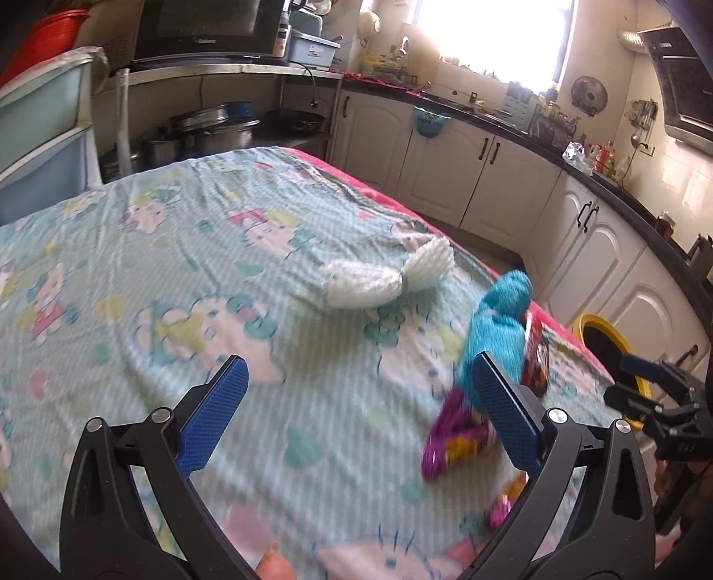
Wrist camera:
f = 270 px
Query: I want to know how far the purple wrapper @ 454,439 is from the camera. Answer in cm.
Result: 15.1 cm.
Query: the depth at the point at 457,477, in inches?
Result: 5.7 in.
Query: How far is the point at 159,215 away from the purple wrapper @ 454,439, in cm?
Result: 39.6 cm.
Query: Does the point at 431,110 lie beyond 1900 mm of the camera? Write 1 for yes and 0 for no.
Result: 0
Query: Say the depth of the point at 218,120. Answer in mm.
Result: 742 mm.
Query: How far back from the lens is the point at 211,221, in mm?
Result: 295 mm.
